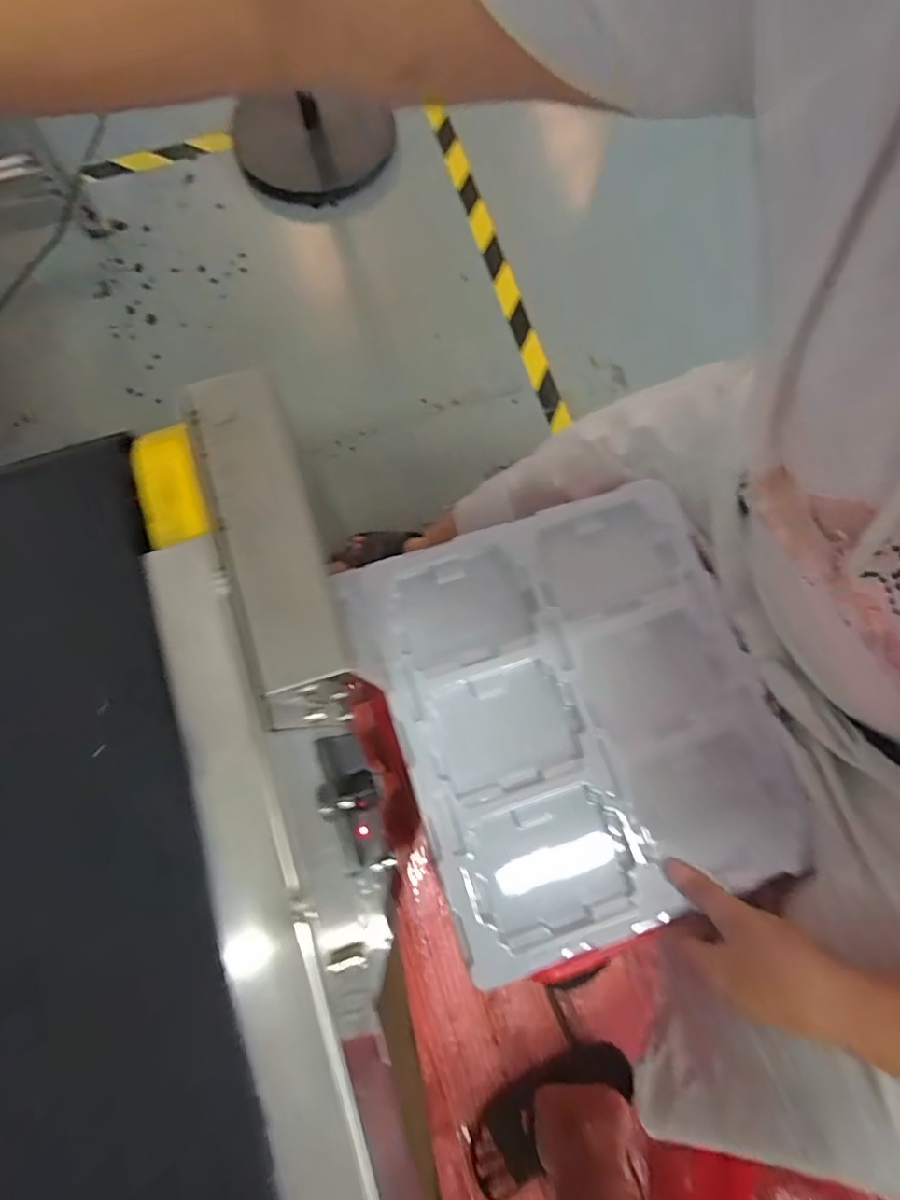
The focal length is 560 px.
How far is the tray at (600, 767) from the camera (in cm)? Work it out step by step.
Edges: (500, 524), (652, 932)
Actual span ≈ 33.6 cm
Apparent span = √((652 − 500)² + (932 − 524)²) = 435 px
Distance = focal length × actual span ÷ apparent span = 560 × 33.6 ÷ 435 = 43.3 cm
